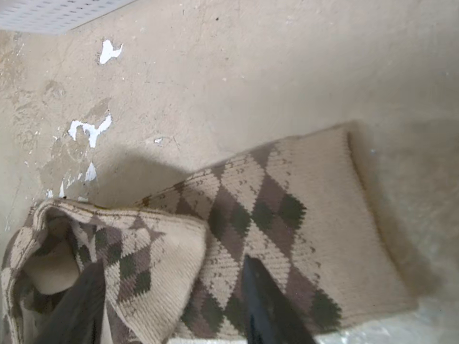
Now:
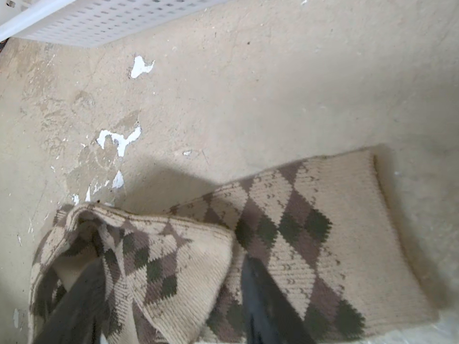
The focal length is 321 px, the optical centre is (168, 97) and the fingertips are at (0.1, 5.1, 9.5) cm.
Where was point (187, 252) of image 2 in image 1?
[161, 246]
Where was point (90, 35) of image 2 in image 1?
[53, 20]
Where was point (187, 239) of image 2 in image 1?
[160, 232]
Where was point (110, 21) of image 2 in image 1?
[71, 3]
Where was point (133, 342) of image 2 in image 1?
[108, 342]
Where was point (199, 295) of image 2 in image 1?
[173, 291]
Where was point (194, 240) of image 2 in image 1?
[167, 232]
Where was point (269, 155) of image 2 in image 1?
[241, 138]
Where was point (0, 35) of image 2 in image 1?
out of view
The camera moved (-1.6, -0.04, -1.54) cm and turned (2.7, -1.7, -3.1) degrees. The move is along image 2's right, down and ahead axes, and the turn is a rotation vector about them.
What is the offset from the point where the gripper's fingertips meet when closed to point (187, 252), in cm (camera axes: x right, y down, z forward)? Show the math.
In image 1: (161, 246)
Lens distortion: small
Corrected for the turn = (161, 246) rotated by (-2.7, 1.7, 3.1) degrees = (162, 264)
Parallax in x = 162 - 187 = -25 px
Pixels from centre = 162 - 168 = -6 px
Depth = (focal length * move right - pixels from centre * move ahead) / parallax = (321 * (-1.6) - (-6) * (-1.54)) / (-25) = (-513.6 - 9.24) / (-25) = -522.84 / (-25) = 20.9 cm
Right of the camera ~ 1.2 cm
Down from the camera ~ 9.4 cm
Offset = (right, down, depth) - fingertips = (1.2, 9.4, 20.9) - (0.1, 5.1, 9.5) = (1.1, 4.3, 11.4) cm
Would closing now pinch that exact spot? no
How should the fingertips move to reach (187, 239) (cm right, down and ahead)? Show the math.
In image 1: (160, 232)
Lens distortion: small
Corrected for the turn = (160, 232) rotated by (-2.7, 1.7, 3.1) degrees = (162, 250)
Parallax in x = 162 - 187 = -25 px
Pixels from centre = 162 - 168 = -6 px
Depth = (focal length * move right - pixels from centre * move ahead) / parallax = (321 * (-1.6) - (-6) * (-1.54)) / (-25) = (-513.6 - 9.24) / (-25) = -522.84 / (-25) = 20.9 cm
Right of the camera ~ 1.2 cm
Down from the camera ~ 8.6 cm
Offset = (right, down, depth) - fingertips = (1.2, 8.6, 20.9) - (0.1, 5.1, 9.5) = (1.1, 3.5, 11.4) cm
Would closing now pinch that exact spot? no
